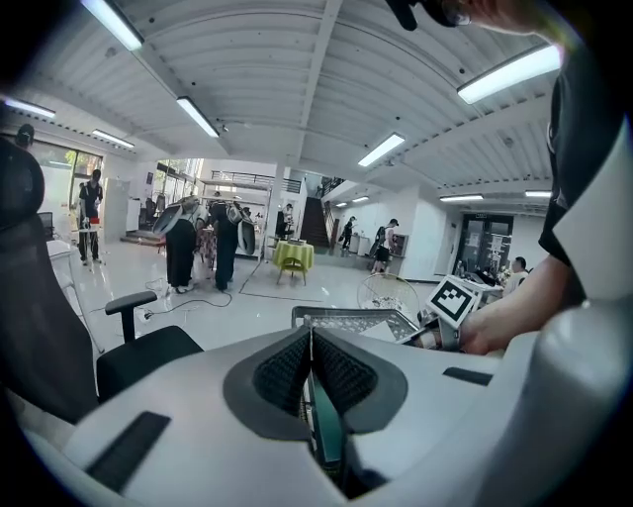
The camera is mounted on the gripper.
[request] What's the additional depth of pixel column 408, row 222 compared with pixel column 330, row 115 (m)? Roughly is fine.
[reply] about 1.8 meters
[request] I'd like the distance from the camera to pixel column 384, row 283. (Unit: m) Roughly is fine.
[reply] about 3.1 meters
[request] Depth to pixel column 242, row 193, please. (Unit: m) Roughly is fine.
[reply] about 3.7 meters
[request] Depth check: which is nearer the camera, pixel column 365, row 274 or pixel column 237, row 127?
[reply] pixel column 237, row 127
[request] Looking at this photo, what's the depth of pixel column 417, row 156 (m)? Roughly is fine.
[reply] about 2.0 meters
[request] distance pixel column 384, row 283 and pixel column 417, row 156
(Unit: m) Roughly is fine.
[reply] about 2.6 meters
